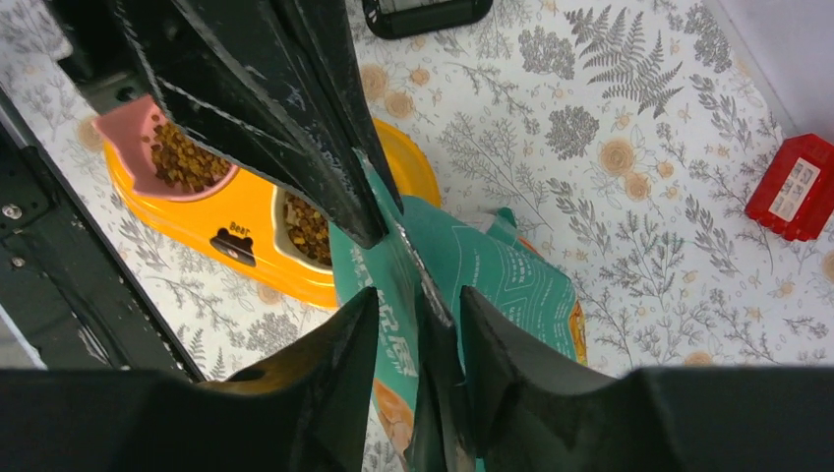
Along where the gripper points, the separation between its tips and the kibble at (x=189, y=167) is 25.6 cm.
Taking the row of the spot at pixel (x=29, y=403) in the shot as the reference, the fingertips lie above it.
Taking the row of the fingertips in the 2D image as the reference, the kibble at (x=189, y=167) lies above it.
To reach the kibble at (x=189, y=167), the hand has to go left.
